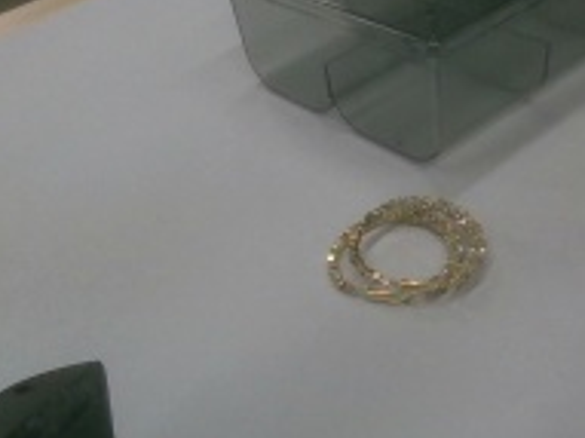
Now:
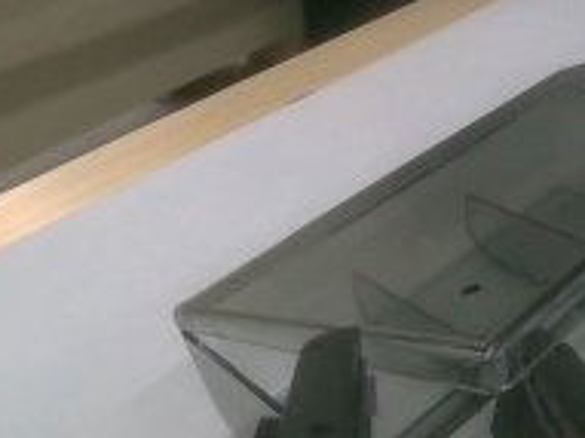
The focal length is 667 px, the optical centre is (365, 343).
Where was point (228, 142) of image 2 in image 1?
out of view
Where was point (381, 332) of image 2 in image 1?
out of view
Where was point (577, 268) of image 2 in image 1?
out of view
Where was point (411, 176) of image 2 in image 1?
out of view
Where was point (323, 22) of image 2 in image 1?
out of view
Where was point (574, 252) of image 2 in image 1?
out of view
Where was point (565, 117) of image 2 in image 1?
out of view
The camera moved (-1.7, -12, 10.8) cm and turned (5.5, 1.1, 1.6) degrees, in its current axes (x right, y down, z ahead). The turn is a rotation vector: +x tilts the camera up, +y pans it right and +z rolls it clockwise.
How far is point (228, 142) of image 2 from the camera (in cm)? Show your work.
Same point in image 1: out of view, so can't triangulate
Estimated depth: about 36.2 cm
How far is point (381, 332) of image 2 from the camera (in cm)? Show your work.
Same point in image 1: out of view, so can't triangulate
Estimated depth: about 11.0 cm
